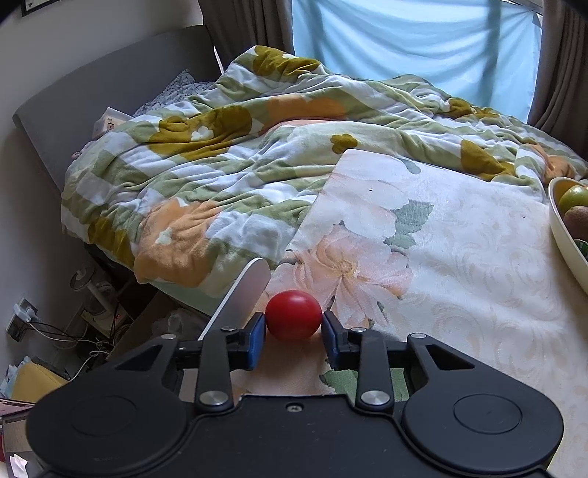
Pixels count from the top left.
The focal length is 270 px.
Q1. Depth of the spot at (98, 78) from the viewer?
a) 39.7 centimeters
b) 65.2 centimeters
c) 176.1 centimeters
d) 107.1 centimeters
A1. b

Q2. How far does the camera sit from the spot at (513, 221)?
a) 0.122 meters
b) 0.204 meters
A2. b

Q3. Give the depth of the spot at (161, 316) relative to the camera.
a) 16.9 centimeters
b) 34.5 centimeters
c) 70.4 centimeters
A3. c

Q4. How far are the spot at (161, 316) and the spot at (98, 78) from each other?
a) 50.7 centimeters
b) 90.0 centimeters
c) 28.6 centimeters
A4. b

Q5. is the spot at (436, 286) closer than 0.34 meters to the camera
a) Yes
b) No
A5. a

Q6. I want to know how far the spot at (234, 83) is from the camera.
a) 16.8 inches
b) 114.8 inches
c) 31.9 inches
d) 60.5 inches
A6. c

